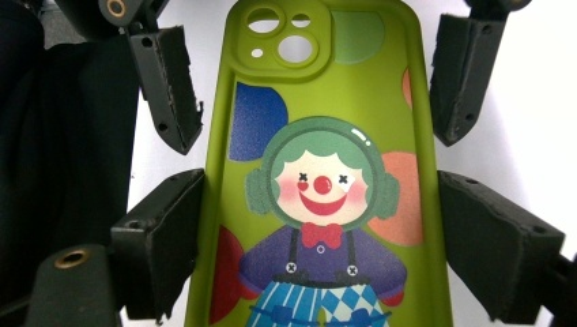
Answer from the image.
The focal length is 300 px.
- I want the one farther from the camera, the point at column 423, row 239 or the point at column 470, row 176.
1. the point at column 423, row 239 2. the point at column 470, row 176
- 2
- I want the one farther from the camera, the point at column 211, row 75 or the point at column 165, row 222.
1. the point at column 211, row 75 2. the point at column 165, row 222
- 1
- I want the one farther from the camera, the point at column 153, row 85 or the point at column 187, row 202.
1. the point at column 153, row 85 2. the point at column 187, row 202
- 1
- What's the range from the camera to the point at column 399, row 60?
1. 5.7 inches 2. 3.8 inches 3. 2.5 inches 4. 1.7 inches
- 2
